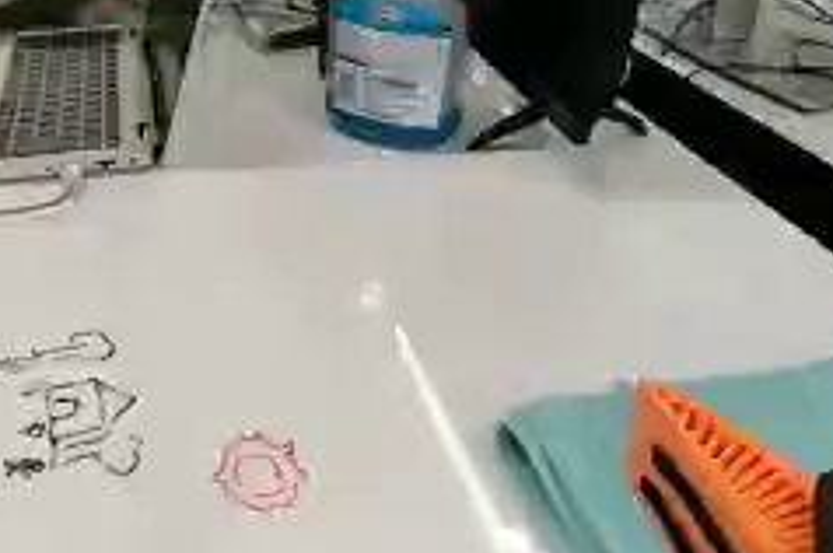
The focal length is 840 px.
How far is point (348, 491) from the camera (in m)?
0.383
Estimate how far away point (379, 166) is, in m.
0.656
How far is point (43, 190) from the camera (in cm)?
61.0
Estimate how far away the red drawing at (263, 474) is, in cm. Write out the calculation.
Real size ≈ 4.3 cm
Endpoints: (215, 474), (306, 474)
Size in the image = 306 − 215 = 91 px
Depth = focal length × real size ÷ size in the image = 840 × 4.3 ÷ 91 = 39.7 cm
